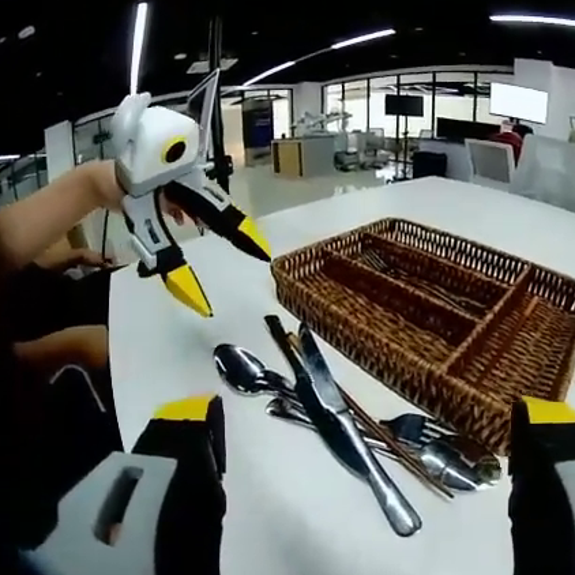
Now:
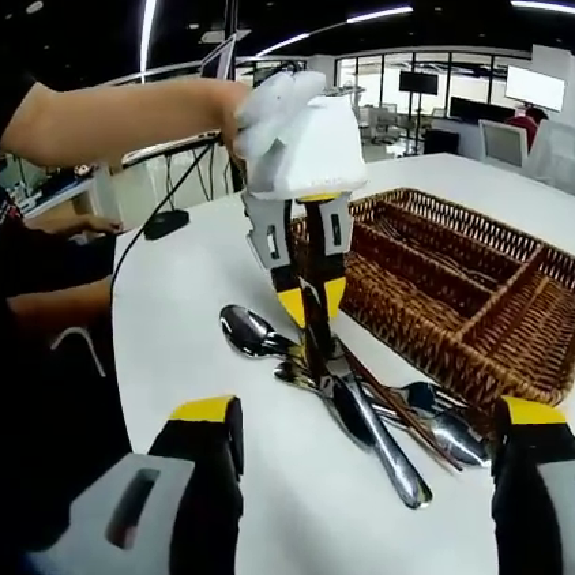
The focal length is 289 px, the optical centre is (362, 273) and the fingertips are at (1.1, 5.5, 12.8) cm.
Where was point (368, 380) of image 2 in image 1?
[358, 414]
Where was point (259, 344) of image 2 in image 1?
[252, 381]
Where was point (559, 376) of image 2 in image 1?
[550, 397]
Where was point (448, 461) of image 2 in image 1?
[440, 488]
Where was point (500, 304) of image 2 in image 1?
[488, 330]
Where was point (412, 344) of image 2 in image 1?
[400, 376]
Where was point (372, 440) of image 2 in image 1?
[365, 470]
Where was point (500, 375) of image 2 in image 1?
[486, 404]
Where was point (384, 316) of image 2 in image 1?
[371, 350]
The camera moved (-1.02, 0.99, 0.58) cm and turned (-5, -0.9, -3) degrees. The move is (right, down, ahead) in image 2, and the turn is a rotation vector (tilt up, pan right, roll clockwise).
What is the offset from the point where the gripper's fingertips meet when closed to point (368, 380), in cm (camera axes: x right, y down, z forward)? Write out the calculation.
In image 1: (358, 414)
Lens distortion: too large to triangulate
Estimated depth ≈ 22.1 cm
Right of the camera ≈ 0.5 cm
Down from the camera ≈ 8.7 cm
From the fingertips = (right, down, depth) − fingertips = (0.5, 8.7, 22.1) − (1.1, 5.5, 12.8) = (-0.6, 3.2, 9.3) cm
Between the fingers? no
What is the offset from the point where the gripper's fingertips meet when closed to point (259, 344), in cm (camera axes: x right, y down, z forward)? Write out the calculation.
In image 1: (252, 381)
Lens distortion: too large to triangulate
Estimated depth ≈ 24.1 cm
Right of the camera ≈ -9.2 cm
Down from the camera ≈ 6.3 cm
From the fingertips = (right, down, depth) − fingertips = (-9.2, 6.3, 24.1) − (1.1, 5.5, 12.8) = (-10.3, 0.8, 11.3) cm
Between the fingers? no
